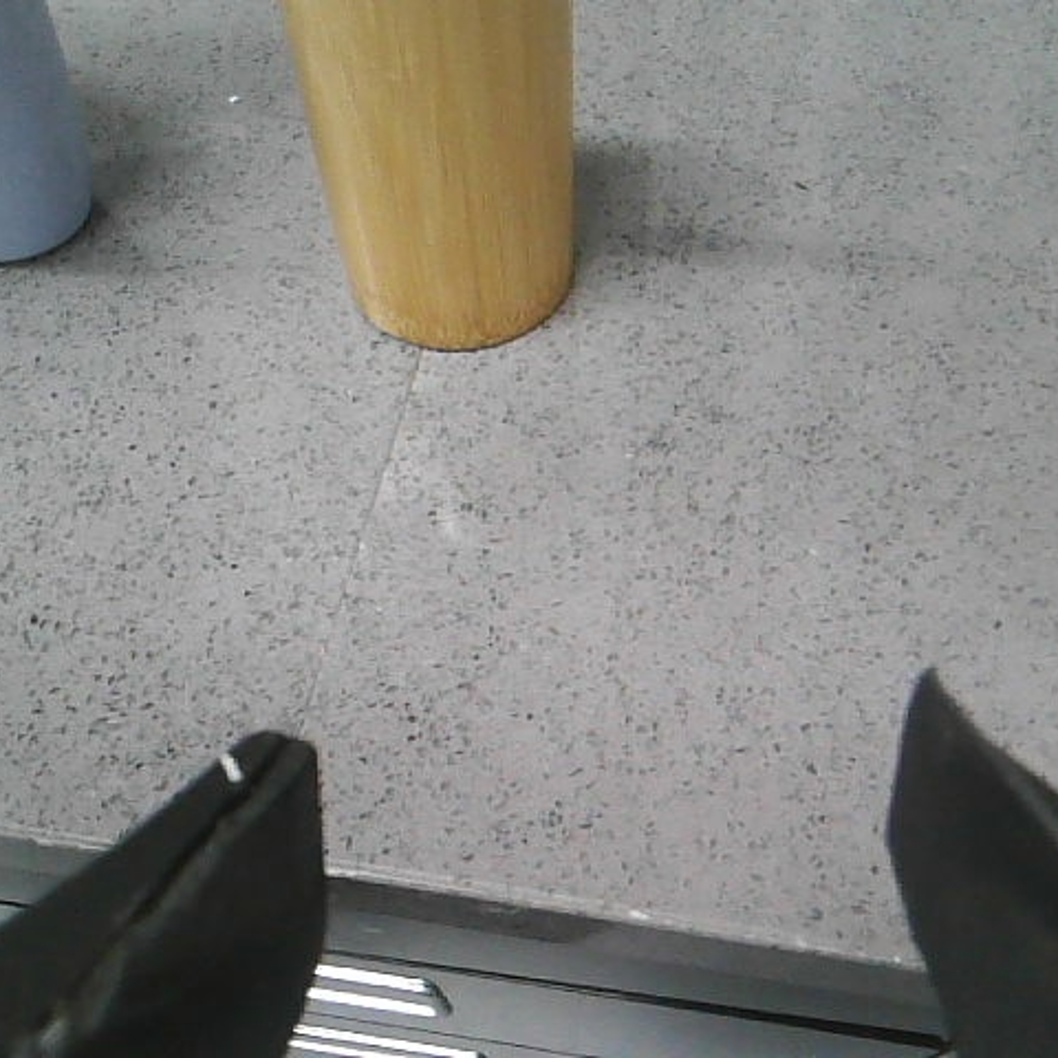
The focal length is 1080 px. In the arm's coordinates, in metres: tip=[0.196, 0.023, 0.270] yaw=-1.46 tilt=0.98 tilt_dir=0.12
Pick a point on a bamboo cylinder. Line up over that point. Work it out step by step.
Bamboo cylinder: at (437, 100)
Spot straight below the gripper: below the image
Gap right in the image ≈ -0.041 m
Gap up in the image ≈ 0.214 m
Image right, in the arm's axes = (cos(yaw), sin(yaw)) = (cos(-1.46), sin(-1.46)) = (0.111, -0.994)
Image up, in the arm's axes = (-sin(yaw), cos(yaw)) = (0.994, 0.111)
Move = gap right * image right + gap up * image up = -0.041 * (0.111, -0.994) + 0.214 * (0.994, 0.111) = (0.208, 0.065) m
New position = tip + move = (0.196, 0.023) + (0.208, 0.065) = (0.404, 0.088) m
Length of the move = sqrt(0.208^2 + 0.065^2) = 0.218 m
Lined up already (within 0.02 m)? 0.218 >= 0.02, so no
